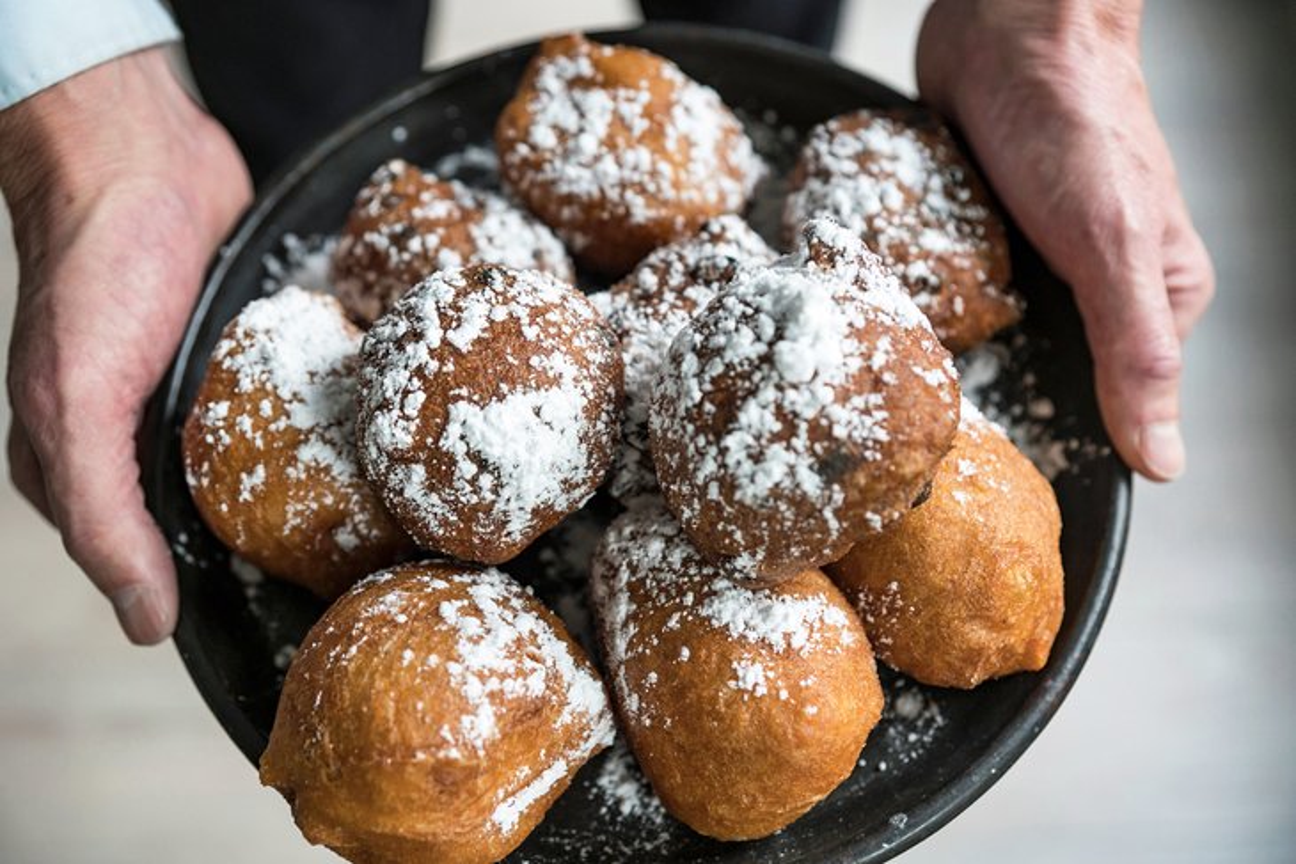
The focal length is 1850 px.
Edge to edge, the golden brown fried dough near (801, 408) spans 2.4 inches.
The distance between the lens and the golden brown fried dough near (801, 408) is 15.1 inches.
